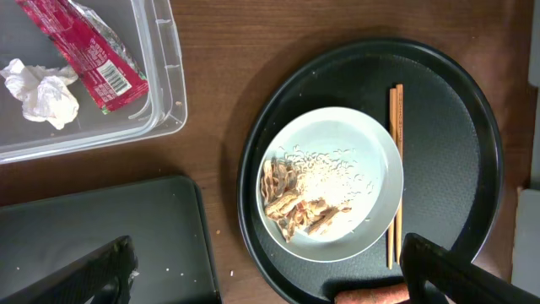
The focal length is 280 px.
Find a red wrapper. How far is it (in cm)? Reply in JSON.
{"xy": [84, 51], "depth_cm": 25.8}
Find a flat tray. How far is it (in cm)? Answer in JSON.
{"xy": [100, 236], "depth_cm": 29.9}
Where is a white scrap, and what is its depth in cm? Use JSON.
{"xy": [38, 89], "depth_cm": 22.7}
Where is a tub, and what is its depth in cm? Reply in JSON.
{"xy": [169, 76], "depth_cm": 29.2}
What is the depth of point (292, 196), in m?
0.307
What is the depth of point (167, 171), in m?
0.309
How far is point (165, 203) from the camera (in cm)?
30.9
